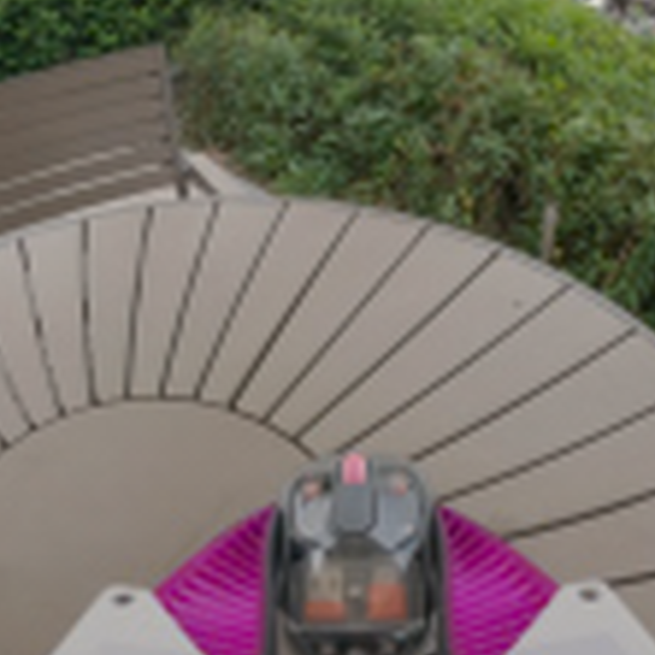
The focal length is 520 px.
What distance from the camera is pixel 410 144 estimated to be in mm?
1900

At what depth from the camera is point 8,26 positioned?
2.226 m

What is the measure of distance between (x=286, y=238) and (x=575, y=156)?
1375mm

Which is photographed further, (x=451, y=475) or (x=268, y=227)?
(x=268, y=227)

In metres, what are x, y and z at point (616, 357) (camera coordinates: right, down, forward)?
(0.222, 0.024, 0.354)

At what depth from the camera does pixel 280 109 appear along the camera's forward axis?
87.86 inches

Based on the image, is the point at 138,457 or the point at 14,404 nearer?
the point at 138,457

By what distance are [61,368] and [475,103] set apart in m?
1.759

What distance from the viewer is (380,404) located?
1.055 feet

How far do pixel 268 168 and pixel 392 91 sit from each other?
2.139 feet

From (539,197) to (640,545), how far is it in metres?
1.612

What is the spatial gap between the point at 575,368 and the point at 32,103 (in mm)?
994

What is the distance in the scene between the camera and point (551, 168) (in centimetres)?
156.2

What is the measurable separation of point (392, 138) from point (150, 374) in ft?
6.222

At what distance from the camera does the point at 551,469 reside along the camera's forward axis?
0.913ft

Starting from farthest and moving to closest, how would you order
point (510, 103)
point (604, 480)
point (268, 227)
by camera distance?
point (510, 103)
point (268, 227)
point (604, 480)

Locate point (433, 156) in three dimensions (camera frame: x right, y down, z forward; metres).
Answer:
(0.395, -0.646, 1.846)

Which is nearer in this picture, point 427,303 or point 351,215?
point 427,303

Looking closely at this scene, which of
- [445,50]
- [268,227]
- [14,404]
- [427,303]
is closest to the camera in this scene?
[14,404]

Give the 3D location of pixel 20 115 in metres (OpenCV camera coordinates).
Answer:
(-0.597, -0.400, 0.798)

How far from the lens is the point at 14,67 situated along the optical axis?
2.429 m

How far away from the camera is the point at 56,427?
296mm

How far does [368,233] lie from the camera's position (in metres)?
0.490
